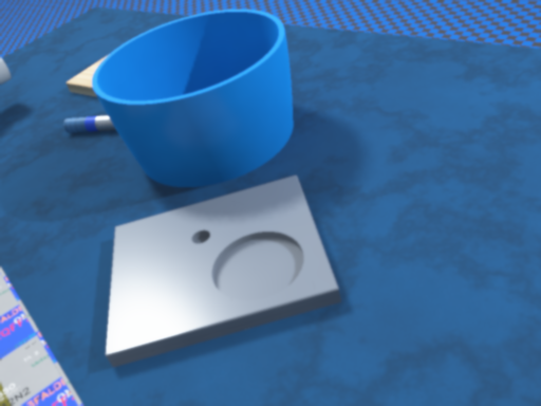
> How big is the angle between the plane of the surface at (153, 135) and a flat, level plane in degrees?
Approximately 84 degrees
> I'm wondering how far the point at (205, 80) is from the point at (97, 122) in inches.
Approximately 3 inches
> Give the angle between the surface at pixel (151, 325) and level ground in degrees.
Approximately 0 degrees
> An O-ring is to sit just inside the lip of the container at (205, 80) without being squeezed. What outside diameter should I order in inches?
Approximately 4 inches
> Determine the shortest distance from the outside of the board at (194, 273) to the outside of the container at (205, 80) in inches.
Approximately 1 inch
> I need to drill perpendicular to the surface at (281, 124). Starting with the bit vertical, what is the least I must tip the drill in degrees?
Approximately 81 degrees
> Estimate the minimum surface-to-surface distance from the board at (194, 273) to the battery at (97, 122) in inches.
Approximately 5 inches
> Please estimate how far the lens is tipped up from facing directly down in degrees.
Approximately 52 degrees
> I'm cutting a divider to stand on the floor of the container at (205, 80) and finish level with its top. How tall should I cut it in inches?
Approximately 2 inches
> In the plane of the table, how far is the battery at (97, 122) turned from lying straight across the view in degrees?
Approximately 14 degrees
